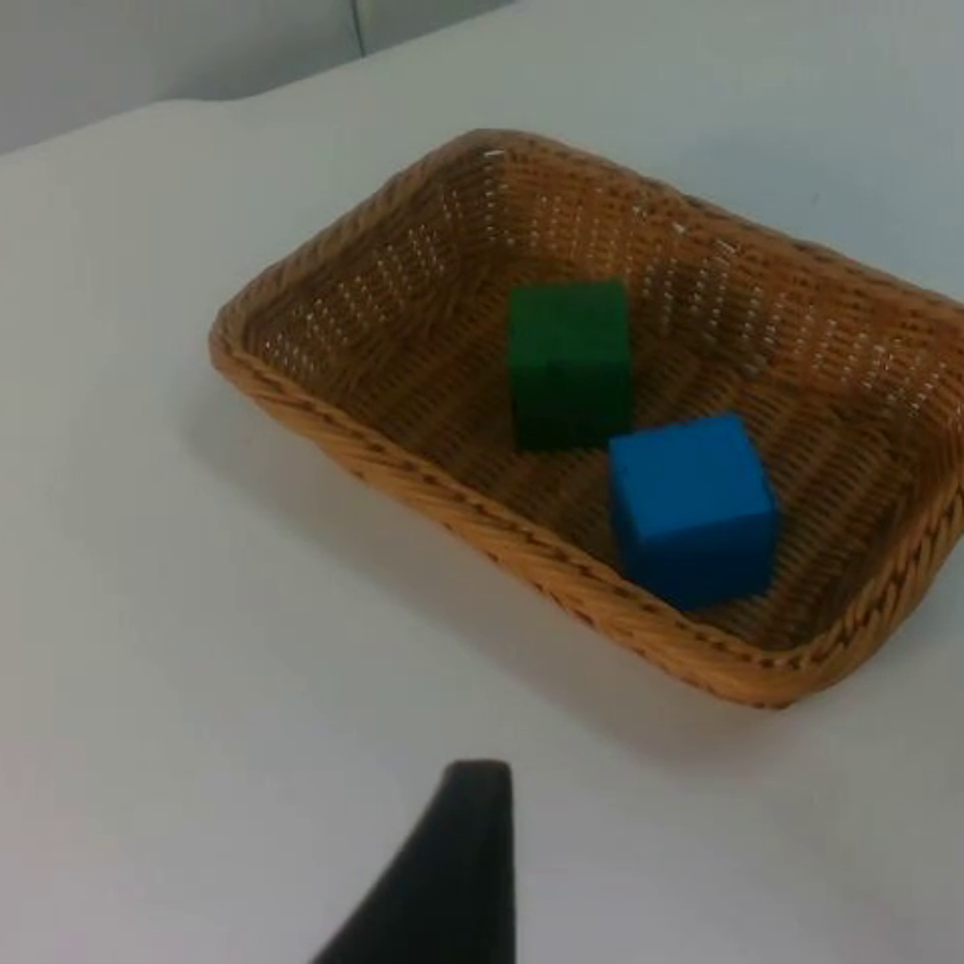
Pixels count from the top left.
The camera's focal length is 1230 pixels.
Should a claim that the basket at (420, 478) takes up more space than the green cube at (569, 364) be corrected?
No
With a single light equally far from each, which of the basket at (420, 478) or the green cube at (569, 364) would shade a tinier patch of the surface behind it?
The green cube
